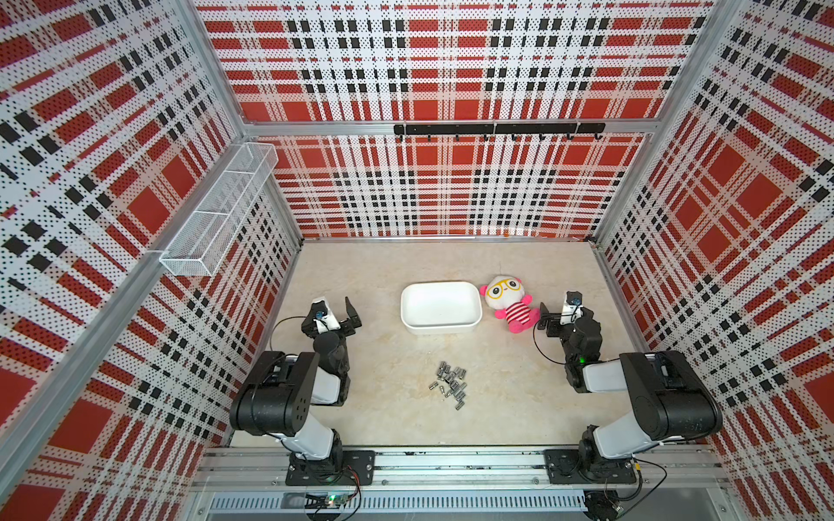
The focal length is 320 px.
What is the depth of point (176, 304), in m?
0.693
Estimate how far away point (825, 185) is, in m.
0.546
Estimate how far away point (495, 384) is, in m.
0.889
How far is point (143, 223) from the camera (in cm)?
61.2
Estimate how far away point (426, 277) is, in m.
1.118
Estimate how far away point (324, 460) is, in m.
0.635
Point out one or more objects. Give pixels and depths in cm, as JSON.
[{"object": "white wire mesh basket", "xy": [196, 248], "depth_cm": 69.4}, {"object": "green circuit board", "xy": [333, 501], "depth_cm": 70.1}, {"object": "white plastic storage box", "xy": [425, 306], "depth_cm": 106.5}, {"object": "aluminium base rail", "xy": [406, 485], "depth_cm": 74.8}, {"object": "pink white plush doll", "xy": [505, 294], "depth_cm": 98.3}]
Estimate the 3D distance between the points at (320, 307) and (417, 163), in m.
0.564
